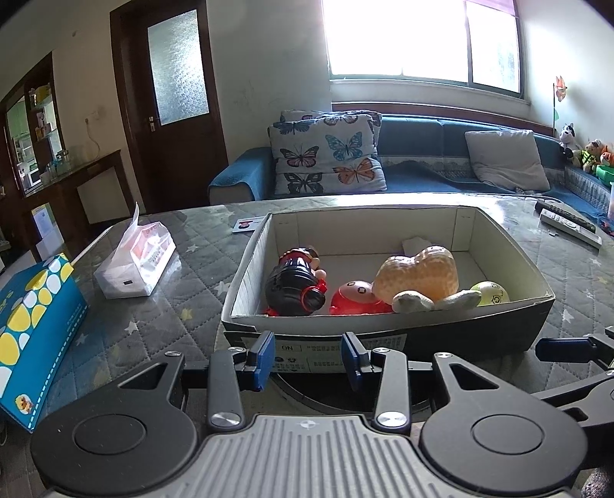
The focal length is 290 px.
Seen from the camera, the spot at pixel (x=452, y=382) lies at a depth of 2.8 inches.
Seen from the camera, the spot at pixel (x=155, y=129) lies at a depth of 75.9 inches.
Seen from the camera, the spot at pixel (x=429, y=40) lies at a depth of 71.4 inches.
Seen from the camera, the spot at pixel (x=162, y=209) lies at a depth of 87.8 inches.
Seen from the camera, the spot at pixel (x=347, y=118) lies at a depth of 56.3 inches.
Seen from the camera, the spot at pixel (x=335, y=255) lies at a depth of 15.0 inches.
